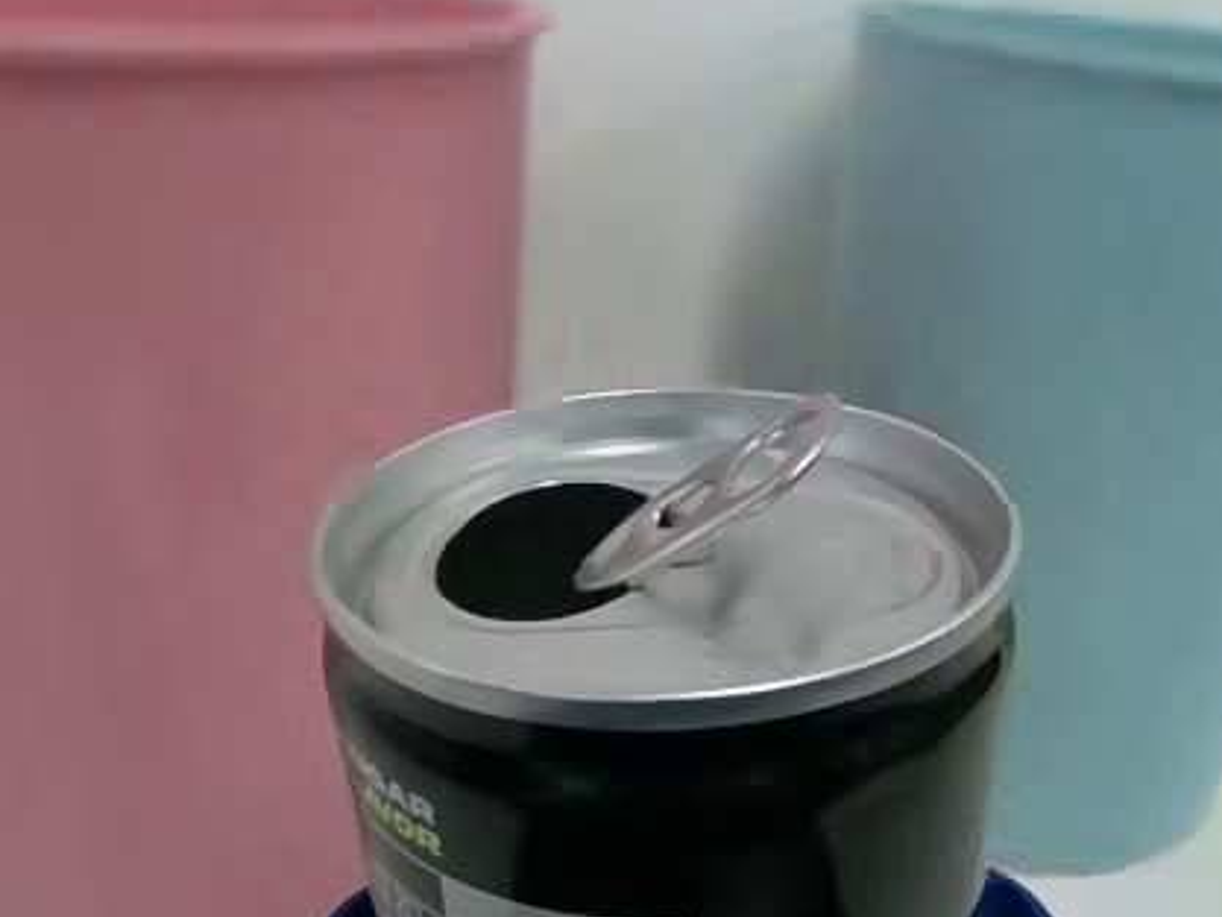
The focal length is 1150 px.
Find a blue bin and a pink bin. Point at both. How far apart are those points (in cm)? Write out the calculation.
Blue bin: at (1144, 420), depth ≈ 26.7 cm
Pink bin: at (238, 534), depth ≈ 17.9 cm
Gap in the image plane ≈ 17.7 cm
Depth gap = 26.7 − 17.9 = 8.8 cm
Total distance = √(gap in the image plane² + depth gap²) = √(17.7² + 8.8²) = 19.8 cm
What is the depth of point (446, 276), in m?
0.189
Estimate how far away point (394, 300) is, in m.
0.180
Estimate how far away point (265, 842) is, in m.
0.209
